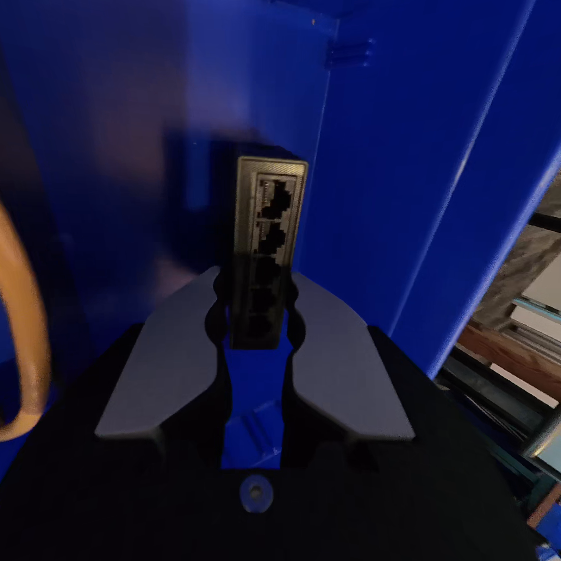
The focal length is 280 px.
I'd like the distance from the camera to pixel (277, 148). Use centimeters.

13.4 cm

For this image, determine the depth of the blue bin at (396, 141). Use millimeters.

129 mm

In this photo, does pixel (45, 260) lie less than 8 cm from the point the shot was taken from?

nope

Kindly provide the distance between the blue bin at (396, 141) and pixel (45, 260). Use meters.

0.157 m

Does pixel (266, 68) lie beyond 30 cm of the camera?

nope

